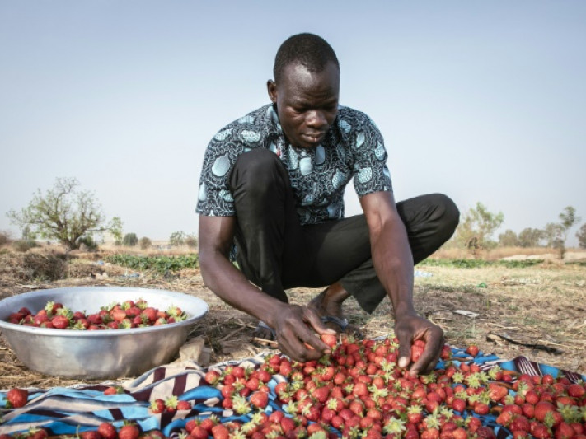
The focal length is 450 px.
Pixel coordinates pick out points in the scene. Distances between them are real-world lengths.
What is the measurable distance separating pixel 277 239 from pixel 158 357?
92 cm

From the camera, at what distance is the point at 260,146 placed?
2.70 m

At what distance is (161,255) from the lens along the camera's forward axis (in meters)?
14.6

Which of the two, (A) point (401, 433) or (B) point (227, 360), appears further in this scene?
(B) point (227, 360)

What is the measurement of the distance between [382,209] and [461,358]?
916 millimetres

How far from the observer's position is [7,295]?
3.73 meters

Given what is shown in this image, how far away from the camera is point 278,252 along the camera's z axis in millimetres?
2686

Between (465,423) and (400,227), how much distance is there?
1154mm

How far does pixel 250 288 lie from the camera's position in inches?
81.2

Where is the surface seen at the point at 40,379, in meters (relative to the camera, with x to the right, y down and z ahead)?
(-1.28, 0.81, 2.25)

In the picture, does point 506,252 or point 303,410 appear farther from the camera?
point 506,252

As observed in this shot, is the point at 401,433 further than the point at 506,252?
No

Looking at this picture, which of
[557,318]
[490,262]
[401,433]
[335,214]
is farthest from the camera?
[490,262]

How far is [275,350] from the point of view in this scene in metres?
2.70

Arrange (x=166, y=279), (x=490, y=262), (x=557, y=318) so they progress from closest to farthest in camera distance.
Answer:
(x=557, y=318)
(x=166, y=279)
(x=490, y=262)

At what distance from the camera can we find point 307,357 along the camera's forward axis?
1718 mm

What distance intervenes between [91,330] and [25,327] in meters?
0.29

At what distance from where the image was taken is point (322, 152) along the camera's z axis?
2.82m

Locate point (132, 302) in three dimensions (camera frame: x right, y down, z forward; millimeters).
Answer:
(-992, 512, 2744)

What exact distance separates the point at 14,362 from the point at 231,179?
159 centimetres

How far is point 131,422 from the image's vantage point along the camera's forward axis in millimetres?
1553

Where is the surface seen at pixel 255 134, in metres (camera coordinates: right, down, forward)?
(-0.22, -0.51, 2.70)

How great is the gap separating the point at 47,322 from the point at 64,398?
0.85 m
